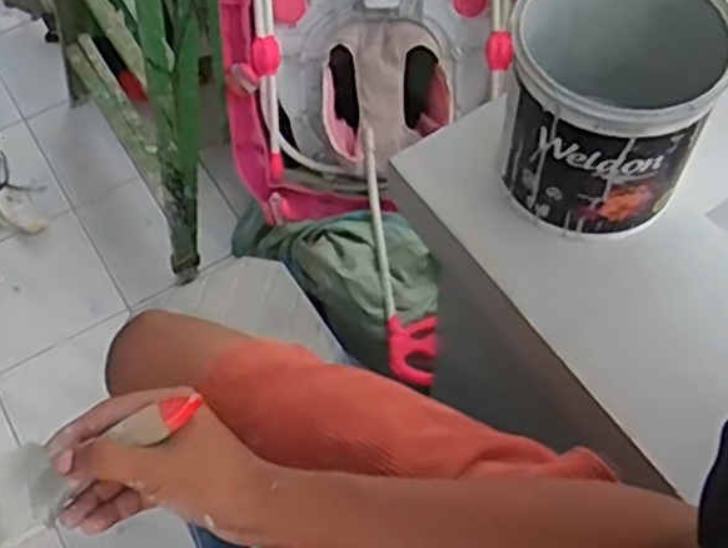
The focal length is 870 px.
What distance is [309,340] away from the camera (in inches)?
49.06

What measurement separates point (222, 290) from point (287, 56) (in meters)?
0.503

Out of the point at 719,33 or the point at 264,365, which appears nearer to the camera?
the point at 264,365

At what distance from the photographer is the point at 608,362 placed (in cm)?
102.2

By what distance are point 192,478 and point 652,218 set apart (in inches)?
20.94

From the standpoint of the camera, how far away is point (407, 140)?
161.2 cm

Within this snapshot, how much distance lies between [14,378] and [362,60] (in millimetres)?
911

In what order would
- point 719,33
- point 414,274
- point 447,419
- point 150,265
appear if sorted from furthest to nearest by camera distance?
point 150,265
point 414,274
point 719,33
point 447,419

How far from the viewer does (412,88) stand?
1637 millimetres

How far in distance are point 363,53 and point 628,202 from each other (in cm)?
92.1

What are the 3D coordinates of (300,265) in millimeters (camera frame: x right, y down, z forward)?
(-115, -15, 1587)

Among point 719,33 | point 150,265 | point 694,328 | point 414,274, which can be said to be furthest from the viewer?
point 150,265

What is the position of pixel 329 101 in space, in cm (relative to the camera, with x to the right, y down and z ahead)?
(-6.4, -32.0, 161.8)

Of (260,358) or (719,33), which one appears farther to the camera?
(719,33)

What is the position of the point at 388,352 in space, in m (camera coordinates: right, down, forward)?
(0.044, 0.140, 1.563)

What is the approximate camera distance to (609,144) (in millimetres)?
705

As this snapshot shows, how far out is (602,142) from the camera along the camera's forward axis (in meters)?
0.707

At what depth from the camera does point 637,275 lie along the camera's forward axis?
3.090 ft

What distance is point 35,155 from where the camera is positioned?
2018 mm

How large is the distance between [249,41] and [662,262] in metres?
0.944

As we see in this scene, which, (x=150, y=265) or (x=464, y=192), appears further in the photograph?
(x=150, y=265)

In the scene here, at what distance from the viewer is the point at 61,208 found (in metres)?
1.922

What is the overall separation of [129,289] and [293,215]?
787 millimetres
